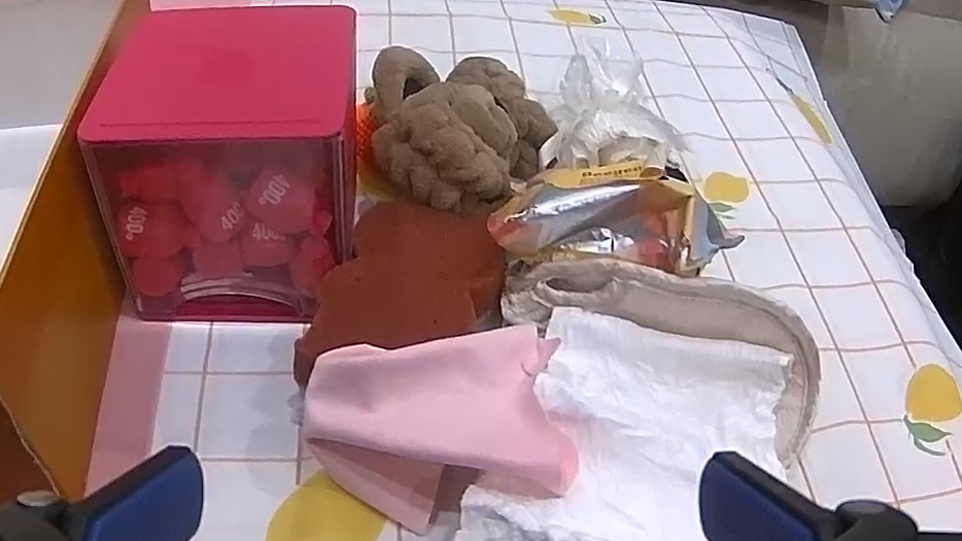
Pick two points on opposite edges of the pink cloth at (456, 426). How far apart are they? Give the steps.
Physical span ≈ 9.7 cm
Opposite edges: (310, 452), (545, 411)
Span in the image = √((545 - 310)² + (452 - 411)²) = 239 px
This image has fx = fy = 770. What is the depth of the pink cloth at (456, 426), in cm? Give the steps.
Depth = focal length · physical span / span in the image = 770 · 9.7 / 239 = 31.3 cm
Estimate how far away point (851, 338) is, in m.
0.410
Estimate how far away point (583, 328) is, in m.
0.352
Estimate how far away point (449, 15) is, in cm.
62.5
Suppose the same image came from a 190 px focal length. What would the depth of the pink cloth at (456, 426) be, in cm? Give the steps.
Depth = focal length · physical span / span in the image = 190 · 9.7 / 239 = 7.7 cm
